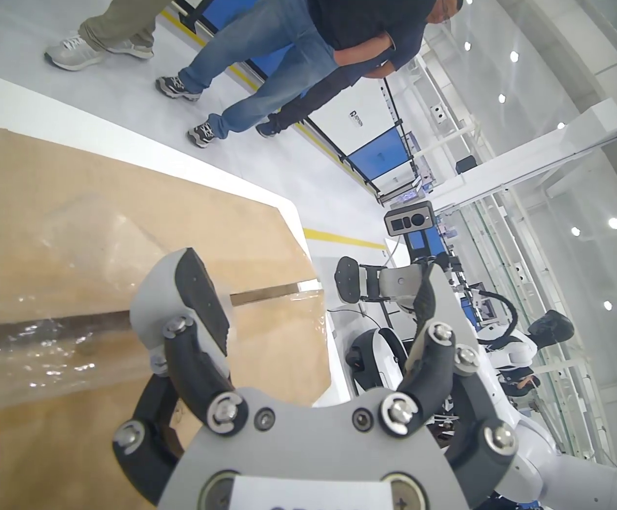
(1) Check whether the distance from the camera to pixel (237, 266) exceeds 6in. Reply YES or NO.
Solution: YES
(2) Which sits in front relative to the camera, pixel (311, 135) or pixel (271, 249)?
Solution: pixel (271, 249)
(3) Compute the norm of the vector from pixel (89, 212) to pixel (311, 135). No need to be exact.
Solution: about 133in
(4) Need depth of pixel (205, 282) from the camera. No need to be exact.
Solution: about 4in
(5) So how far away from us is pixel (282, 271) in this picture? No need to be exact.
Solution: about 10in
